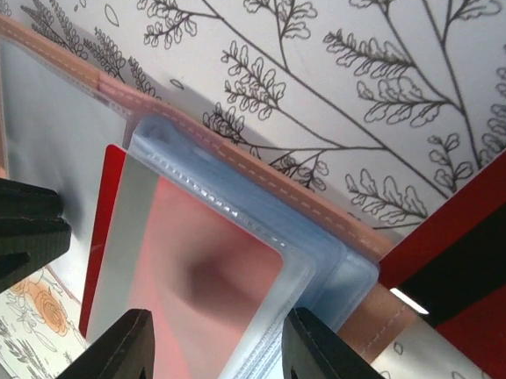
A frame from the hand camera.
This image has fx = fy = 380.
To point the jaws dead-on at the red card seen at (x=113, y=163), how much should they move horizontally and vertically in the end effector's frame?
3.3 centimeters left; 3.2 centimeters up
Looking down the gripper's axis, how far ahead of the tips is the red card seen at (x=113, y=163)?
3.2 centimeters
